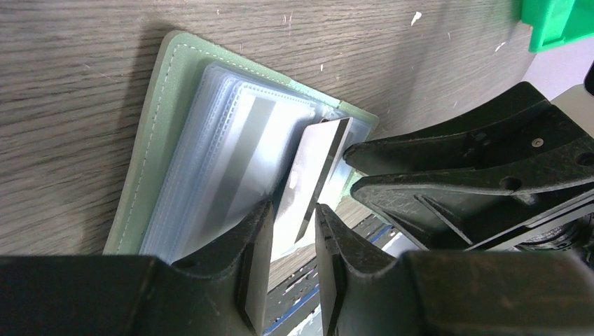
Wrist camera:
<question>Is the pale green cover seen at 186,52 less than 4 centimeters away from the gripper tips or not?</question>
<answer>no</answer>
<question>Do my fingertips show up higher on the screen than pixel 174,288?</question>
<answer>yes</answer>
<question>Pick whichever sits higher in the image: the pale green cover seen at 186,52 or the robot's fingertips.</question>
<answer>the pale green cover seen at 186,52</answer>
